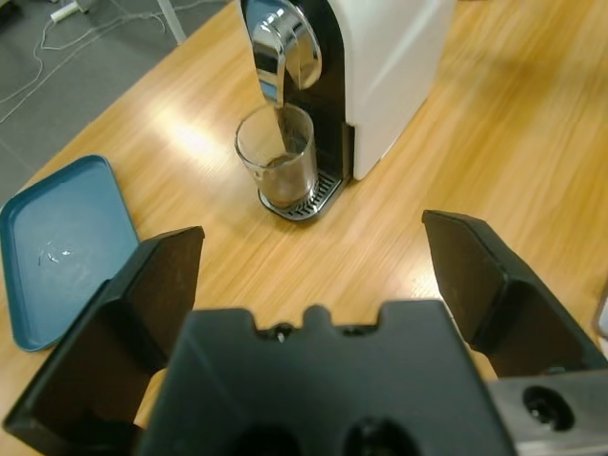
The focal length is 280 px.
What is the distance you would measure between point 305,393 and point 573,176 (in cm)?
42.7

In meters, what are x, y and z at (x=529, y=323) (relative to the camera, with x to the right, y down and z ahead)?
(0.057, 0.024, 0.068)

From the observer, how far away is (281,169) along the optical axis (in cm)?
25.4

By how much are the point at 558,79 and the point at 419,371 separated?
1.720 feet

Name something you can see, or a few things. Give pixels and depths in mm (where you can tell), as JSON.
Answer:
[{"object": "teal tray", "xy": [61, 247], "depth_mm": 369}, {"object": "white coffee machine", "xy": [391, 56], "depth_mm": 242}, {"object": "small clear glass", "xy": [279, 161]}]

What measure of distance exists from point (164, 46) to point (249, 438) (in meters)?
2.35

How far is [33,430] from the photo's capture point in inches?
1.90

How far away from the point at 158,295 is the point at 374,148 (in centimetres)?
29.4

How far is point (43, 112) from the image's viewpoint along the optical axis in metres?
1.77

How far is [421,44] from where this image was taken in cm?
27.7

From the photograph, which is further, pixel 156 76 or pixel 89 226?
pixel 156 76

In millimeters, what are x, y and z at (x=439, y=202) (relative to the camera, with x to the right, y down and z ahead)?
(157, -29, 330)

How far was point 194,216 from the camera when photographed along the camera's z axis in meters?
0.37

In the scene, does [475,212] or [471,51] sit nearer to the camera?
[475,212]

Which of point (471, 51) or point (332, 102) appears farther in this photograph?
point (471, 51)

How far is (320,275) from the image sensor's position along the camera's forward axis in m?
0.31

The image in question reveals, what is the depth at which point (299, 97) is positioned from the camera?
263 millimetres

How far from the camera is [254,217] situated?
0.35 metres
